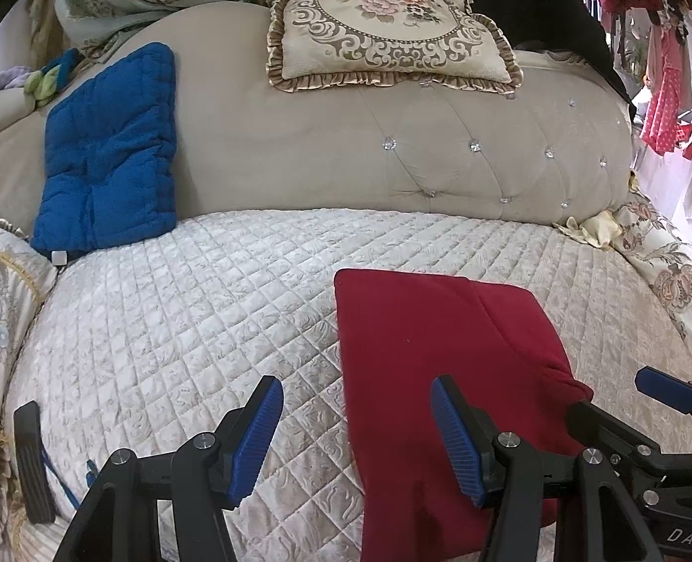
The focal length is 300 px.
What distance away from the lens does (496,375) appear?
7.62 inches

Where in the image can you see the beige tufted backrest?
(407, 134)

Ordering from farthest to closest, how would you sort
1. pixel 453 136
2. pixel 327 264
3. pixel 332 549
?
pixel 453 136
pixel 327 264
pixel 332 549

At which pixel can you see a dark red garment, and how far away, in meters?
[437, 366], 0.206 meters

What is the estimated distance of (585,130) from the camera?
431 millimetres

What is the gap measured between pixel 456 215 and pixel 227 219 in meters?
0.457

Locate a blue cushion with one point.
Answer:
(106, 154)

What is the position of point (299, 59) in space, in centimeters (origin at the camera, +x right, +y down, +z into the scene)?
(-8.7, -40.1, 43.9)

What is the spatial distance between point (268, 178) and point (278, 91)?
0.180m

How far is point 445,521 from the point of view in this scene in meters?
0.125

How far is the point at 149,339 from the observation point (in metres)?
0.323

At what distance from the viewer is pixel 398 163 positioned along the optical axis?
1.730 feet

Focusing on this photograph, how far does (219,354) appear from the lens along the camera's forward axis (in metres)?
0.310

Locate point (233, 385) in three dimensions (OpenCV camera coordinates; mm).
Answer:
(-113, 103, 277)

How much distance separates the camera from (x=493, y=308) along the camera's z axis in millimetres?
243

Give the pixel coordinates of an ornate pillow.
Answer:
(387, 31)

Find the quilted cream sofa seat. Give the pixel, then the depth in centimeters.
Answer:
[185, 327], 34.2 centimeters

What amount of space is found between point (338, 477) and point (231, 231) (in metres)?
0.456

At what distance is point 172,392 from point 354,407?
0.208 metres

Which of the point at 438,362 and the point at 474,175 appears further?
the point at 474,175

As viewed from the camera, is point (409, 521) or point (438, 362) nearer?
point (409, 521)

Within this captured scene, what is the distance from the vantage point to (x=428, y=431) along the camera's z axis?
170 mm
